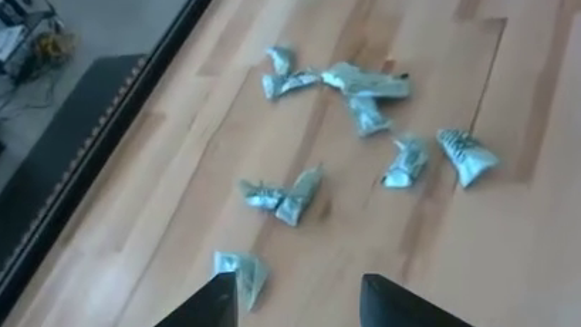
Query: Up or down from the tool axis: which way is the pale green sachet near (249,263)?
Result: Down.
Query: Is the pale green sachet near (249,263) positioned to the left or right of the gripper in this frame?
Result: Left.
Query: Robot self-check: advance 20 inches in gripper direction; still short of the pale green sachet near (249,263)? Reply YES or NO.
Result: NO.
